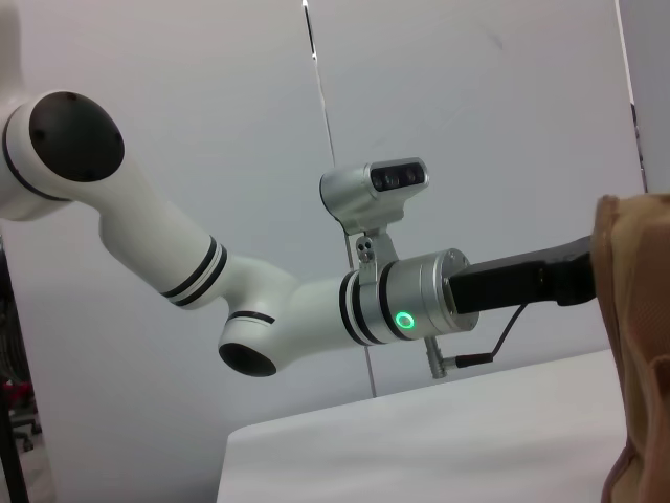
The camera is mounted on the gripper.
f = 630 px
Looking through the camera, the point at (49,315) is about 31.5 inches away.
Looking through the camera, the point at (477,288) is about 18.1 inches away.
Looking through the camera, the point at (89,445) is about 32.2 inches away.
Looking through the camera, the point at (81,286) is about 31.5 inches away.
